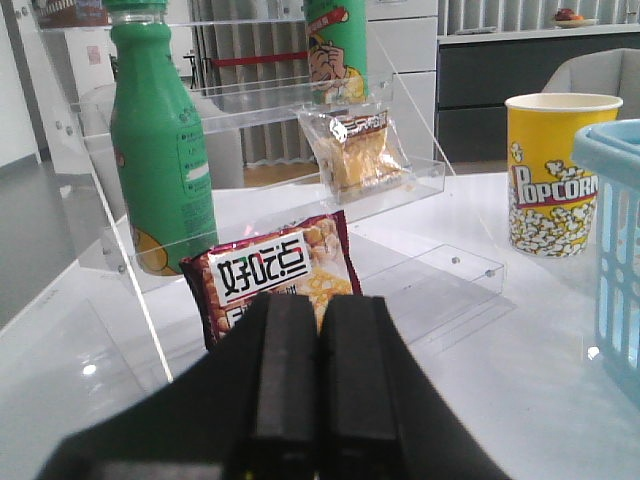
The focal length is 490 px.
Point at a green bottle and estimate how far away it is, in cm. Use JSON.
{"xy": [161, 171], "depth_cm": 35.2}
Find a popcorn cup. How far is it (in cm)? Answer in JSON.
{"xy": [551, 171], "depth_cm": 54.5}
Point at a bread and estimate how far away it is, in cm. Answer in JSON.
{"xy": [356, 150], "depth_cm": 48.0}
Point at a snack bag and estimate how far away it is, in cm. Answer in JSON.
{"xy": [271, 275], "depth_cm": 36.7}
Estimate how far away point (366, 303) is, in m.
0.108
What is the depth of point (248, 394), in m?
0.076
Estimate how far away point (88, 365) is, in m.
0.449
